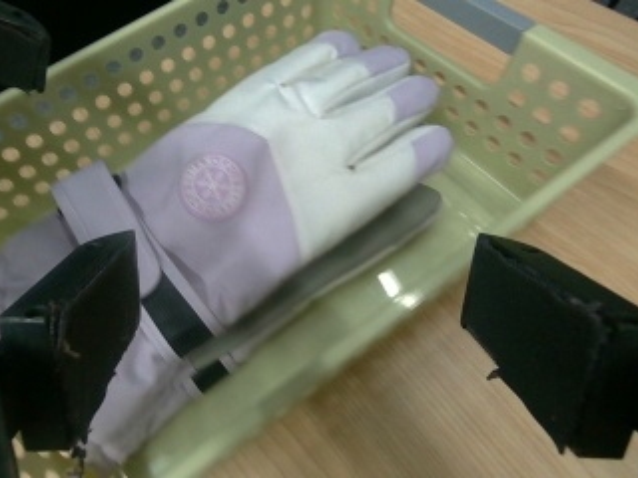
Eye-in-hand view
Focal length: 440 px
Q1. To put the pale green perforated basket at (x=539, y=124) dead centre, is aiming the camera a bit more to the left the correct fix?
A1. No.

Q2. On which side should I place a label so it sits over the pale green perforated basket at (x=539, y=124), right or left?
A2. Right.

